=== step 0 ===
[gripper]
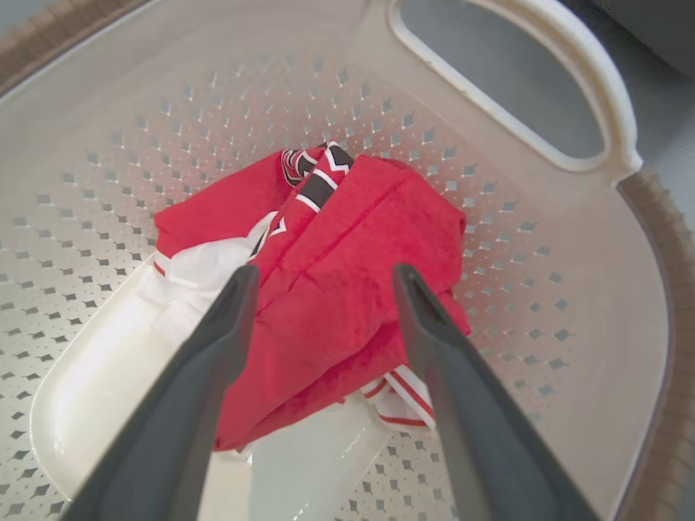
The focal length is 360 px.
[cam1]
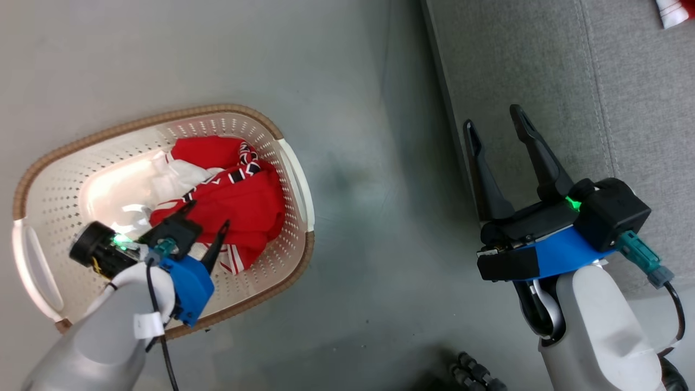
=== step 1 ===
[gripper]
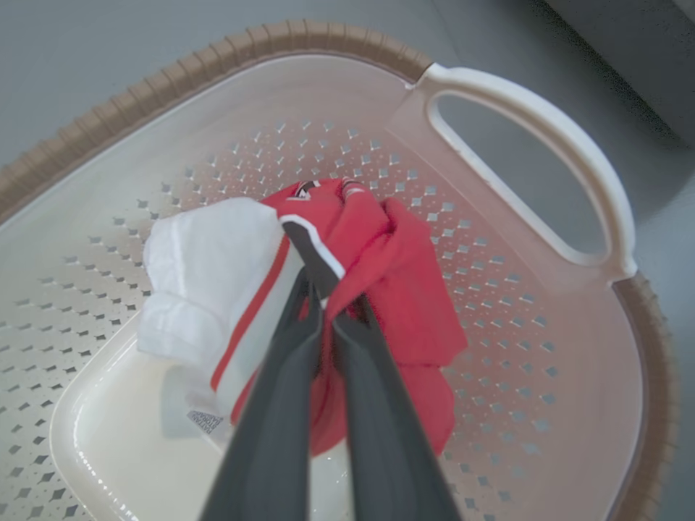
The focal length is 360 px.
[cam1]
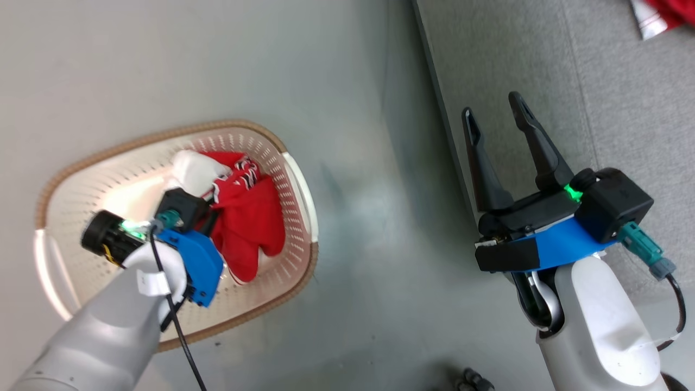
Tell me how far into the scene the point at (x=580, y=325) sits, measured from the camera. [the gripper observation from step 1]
The distance from the camera to the point at (x=580, y=325) is 159 millimetres.
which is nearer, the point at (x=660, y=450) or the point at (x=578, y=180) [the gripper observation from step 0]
Comparing the point at (x=660, y=450) and the point at (x=578, y=180), the smaller distance from the camera belongs to the point at (x=660, y=450).
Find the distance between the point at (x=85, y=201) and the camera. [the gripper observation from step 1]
The picture puts the point at (x=85, y=201) at a depth of 133 millimetres.
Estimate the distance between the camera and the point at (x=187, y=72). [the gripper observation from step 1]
Relative to the camera, the point at (x=187, y=72) sits at a depth of 124 millimetres.
